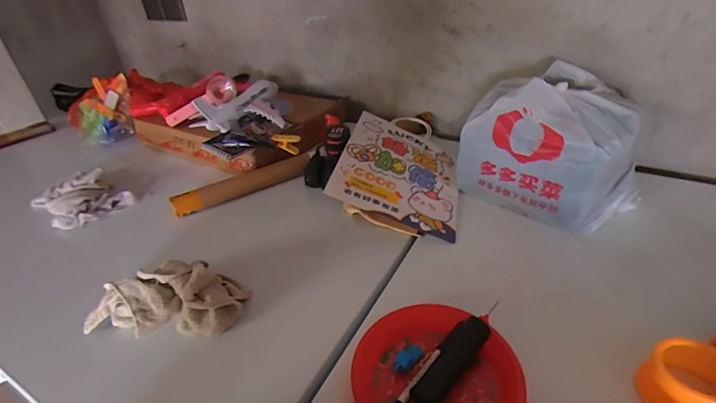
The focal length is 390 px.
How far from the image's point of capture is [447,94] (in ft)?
2.814

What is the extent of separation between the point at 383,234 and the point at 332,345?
0.687ft

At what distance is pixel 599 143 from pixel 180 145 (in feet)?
2.462

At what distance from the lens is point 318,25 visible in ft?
3.113

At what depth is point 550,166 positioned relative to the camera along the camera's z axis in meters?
0.534

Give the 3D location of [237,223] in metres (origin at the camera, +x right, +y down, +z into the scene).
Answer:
(-0.214, 0.038, 0.692)

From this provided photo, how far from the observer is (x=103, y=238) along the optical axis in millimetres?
682

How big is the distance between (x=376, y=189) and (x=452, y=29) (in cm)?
40.3

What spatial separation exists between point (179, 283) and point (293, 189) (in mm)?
318

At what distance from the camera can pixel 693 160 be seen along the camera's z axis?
0.685m

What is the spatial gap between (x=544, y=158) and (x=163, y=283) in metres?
0.518

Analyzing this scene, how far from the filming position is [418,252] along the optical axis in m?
0.569

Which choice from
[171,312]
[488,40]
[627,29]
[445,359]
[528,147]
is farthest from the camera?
[488,40]

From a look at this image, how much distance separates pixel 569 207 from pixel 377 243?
279 millimetres

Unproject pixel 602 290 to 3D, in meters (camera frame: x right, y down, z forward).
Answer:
(0.343, 0.124, 0.548)

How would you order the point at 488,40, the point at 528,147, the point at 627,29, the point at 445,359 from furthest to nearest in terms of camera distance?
the point at 488,40 → the point at 627,29 → the point at 528,147 → the point at 445,359

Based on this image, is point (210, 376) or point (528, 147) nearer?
point (210, 376)

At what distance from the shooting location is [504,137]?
57.1 centimetres

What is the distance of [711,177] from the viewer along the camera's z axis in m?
0.680

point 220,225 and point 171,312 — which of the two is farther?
point 220,225

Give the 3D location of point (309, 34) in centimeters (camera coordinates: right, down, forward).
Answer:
(-12.6, -42.8, 100.4)

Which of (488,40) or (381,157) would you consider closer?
(381,157)

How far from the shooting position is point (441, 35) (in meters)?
0.795
